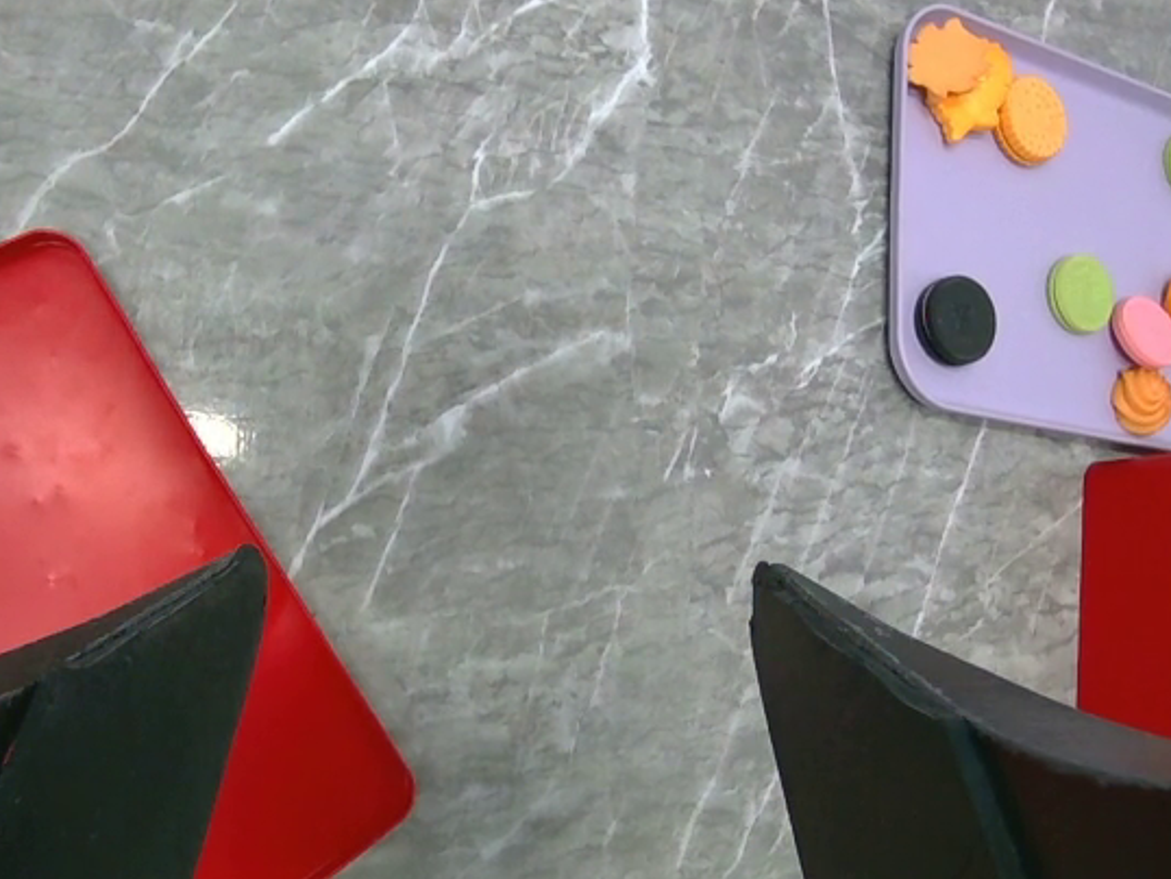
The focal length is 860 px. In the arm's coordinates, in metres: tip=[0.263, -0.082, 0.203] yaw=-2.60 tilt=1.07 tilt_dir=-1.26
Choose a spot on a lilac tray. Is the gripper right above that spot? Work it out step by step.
Lilac tray: pixel (974, 214)
Spot straight below the gripper: (338, 585)
Offset right in the picture ≈ 0.327 m
Offset up in the picture ≈ 0.202 m
Picture right, in the arm's axes = (cos(yaw), sin(yaw)) = (cos(-2.60), sin(-2.60)) = (-0.857, -0.516)
Picture up, in the arm's axes = (-sin(yaw), cos(yaw)) = (0.516, -0.857)
Move = offset right · picture right + offset up · picture up = 0.327 · (-0.857, -0.516) + 0.202 · (0.516, -0.857) = (-0.176, -0.342) m
Goal = tip + move = (0.263, -0.082) + (-0.176, -0.342) = (0.087, -0.424) m
Length of the move = √((-0.176)² + (-0.342)²) = 0.385 m
Lined up (within 0.02 m)? 0.385 ≥ 0.02, so no
